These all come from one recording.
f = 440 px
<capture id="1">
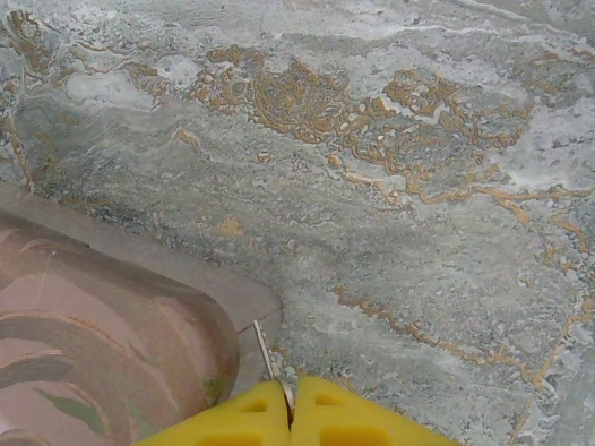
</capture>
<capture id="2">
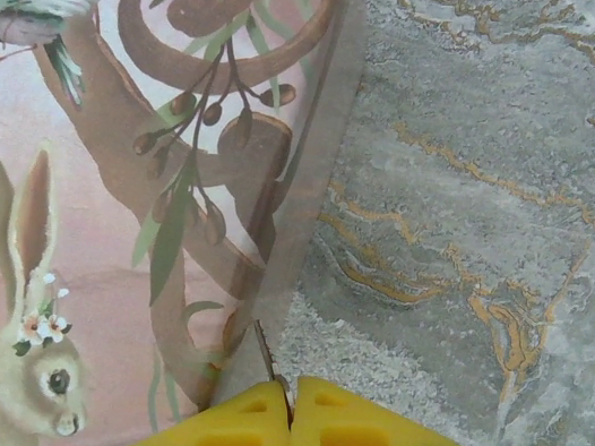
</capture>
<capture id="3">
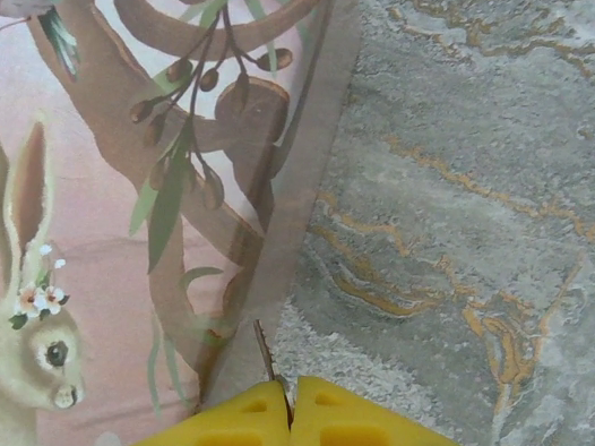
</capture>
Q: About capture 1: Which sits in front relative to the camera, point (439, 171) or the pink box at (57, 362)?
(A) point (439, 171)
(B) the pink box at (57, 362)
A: B
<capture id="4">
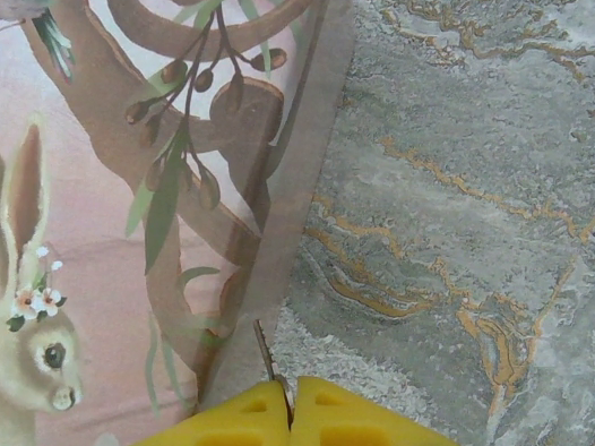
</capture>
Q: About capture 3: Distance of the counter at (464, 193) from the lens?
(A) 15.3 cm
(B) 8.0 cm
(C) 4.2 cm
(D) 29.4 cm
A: A
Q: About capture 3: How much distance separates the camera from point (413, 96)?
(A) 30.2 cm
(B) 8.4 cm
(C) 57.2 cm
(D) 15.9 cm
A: D
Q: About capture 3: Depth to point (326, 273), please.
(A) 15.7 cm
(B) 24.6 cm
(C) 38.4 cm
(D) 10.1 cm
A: A
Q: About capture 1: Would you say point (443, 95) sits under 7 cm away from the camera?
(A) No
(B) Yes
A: A
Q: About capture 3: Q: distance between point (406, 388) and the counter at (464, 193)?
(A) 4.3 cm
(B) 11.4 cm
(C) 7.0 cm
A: C
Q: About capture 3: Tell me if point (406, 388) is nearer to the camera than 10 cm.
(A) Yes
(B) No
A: B
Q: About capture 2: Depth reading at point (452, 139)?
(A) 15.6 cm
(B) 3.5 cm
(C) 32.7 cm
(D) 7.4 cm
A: A
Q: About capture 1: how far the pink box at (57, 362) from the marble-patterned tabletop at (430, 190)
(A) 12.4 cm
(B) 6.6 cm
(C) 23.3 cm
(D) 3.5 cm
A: A
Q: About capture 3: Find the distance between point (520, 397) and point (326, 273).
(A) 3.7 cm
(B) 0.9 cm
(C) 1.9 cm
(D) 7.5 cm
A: D
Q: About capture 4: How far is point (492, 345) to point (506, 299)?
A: 1.6 cm
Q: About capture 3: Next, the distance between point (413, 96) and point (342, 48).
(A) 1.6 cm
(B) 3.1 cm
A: B
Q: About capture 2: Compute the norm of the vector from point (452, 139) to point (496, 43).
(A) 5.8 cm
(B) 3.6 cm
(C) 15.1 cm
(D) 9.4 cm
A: B
